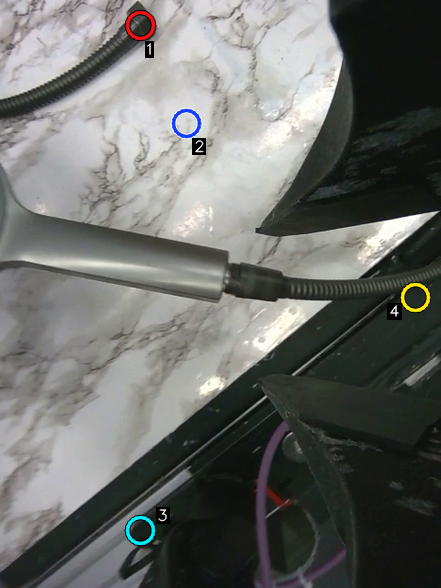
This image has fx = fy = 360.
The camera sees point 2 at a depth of 12.0 in.
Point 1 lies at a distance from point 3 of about 17.7 in.
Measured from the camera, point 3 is 13.8 in away.
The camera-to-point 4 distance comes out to 12.2 in.
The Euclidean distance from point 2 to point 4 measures 9.7 in.
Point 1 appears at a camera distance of 10.9 in.
